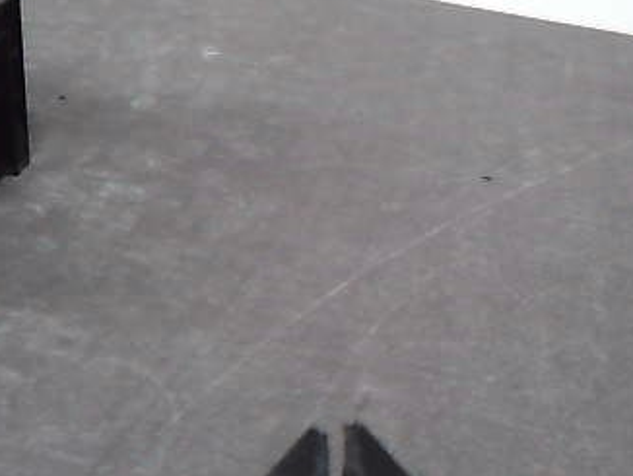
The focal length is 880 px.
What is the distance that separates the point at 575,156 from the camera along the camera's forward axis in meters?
0.494

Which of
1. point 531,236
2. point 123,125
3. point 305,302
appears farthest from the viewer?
point 123,125

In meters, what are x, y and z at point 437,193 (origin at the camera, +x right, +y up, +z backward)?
(0.061, 0.022, -0.437)

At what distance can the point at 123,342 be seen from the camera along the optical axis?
31.3 centimetres

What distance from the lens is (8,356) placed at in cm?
29.9

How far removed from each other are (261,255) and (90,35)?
246 mm

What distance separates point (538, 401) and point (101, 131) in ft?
0.831

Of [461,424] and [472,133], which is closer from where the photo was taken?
[461,424]

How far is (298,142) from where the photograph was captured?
46.2 cm

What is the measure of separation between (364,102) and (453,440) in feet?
0.883

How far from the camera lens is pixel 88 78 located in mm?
492

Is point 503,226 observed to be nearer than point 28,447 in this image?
No

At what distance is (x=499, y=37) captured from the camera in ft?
2.121

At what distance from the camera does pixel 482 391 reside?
0.316 m

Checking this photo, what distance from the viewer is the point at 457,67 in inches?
23.00

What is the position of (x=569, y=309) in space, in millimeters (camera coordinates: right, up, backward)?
(106, -30, -366)

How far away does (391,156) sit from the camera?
46.3cm

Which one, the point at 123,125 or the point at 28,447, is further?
the point at 123,125

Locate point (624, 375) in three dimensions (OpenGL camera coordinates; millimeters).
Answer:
(118, -53, -334)

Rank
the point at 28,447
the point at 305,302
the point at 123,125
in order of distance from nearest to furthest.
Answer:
the point at 28,447
the point at 305,302
the point at 123,125

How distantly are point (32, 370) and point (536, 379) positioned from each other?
0.591 ft

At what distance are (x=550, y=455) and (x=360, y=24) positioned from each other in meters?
0.407
